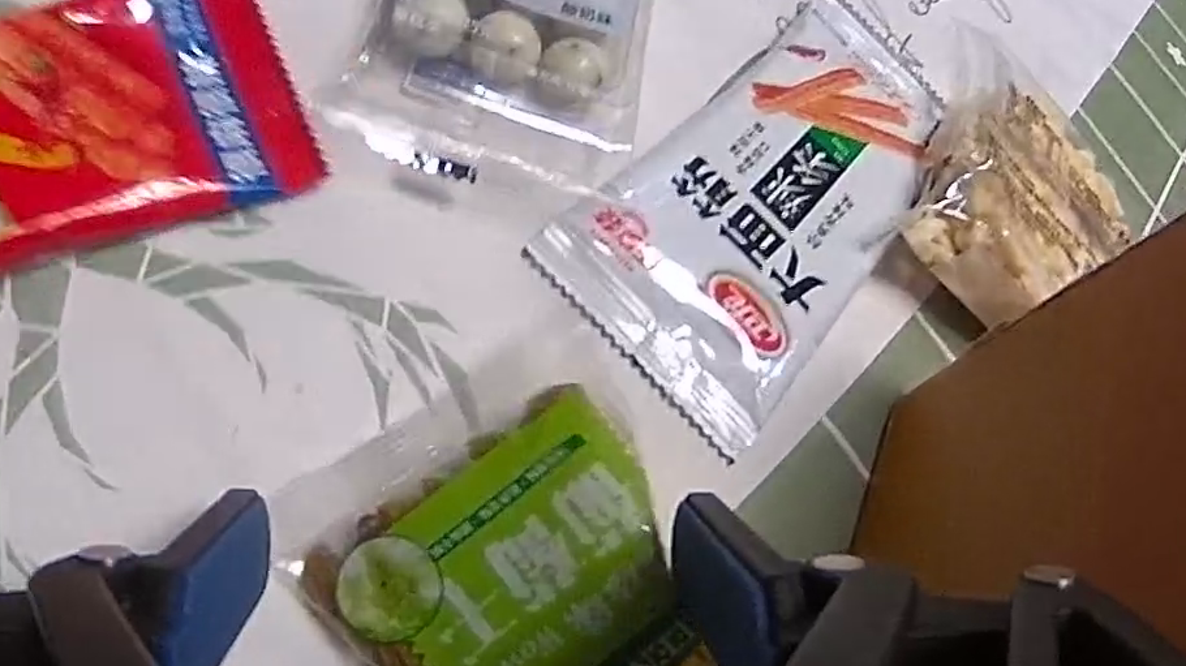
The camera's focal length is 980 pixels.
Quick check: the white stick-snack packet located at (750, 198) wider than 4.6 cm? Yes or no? Yes.
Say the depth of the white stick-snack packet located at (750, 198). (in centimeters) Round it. 22 cm from the camera.
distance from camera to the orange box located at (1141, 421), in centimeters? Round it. 13 cm.
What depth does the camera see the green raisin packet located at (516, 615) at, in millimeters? It's 154 mm away.
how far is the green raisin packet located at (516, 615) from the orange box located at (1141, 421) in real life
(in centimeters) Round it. About 11 cm.
